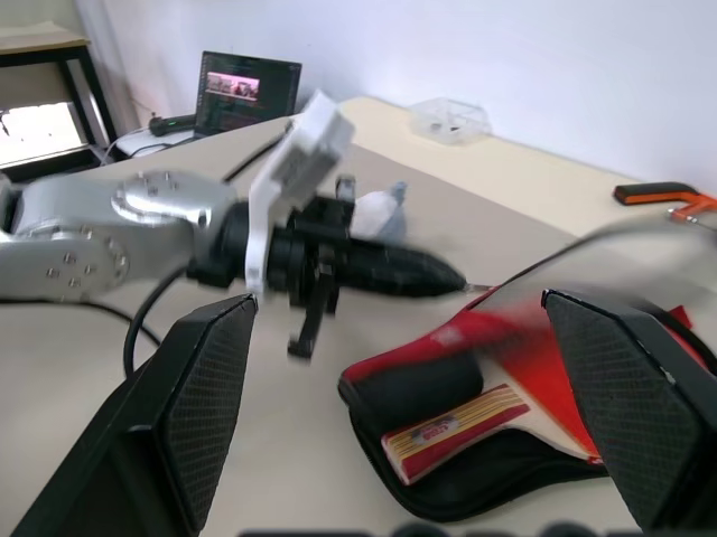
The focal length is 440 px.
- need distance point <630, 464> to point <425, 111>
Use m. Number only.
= 0.831
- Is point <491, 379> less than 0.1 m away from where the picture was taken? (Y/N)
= N
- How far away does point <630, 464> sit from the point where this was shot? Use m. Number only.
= 0.072
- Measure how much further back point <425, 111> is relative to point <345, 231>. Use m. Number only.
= 0.570
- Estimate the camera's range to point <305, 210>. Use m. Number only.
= 0.268
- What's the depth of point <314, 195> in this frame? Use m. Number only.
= 0.276
